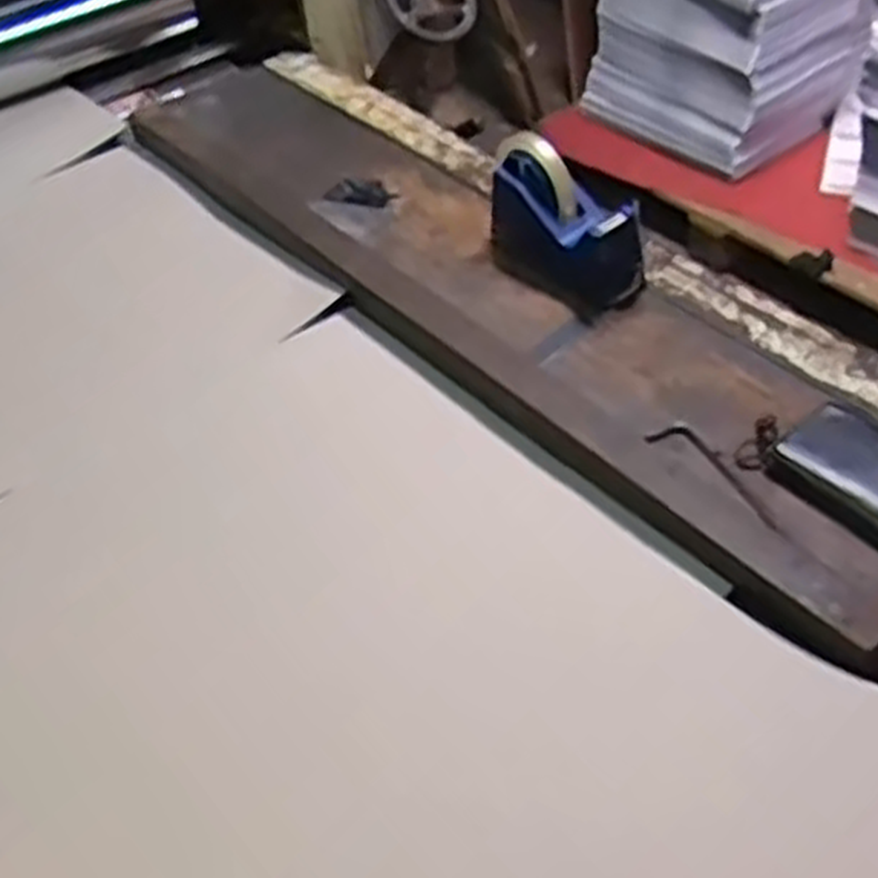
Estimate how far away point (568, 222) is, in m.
0.943
